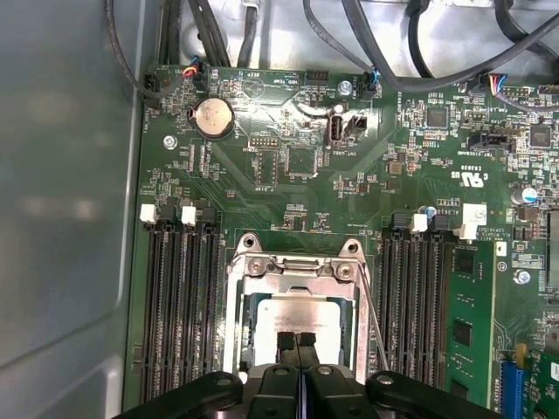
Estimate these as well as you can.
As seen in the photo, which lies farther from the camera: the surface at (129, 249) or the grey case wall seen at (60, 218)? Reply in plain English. Between the surface at (129, 249) and the grey case wall seen at (60, 218), the more distant from the lens is the surface at (129, 249).
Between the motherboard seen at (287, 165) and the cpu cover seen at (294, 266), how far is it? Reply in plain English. The distance of the cpu cover seen at (294, 266) from the motherboard seen at (287, 165) is about 55 mm.
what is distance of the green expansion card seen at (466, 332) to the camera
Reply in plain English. The green expansion card seen at (466, 332) sits 163 mm from the camera.
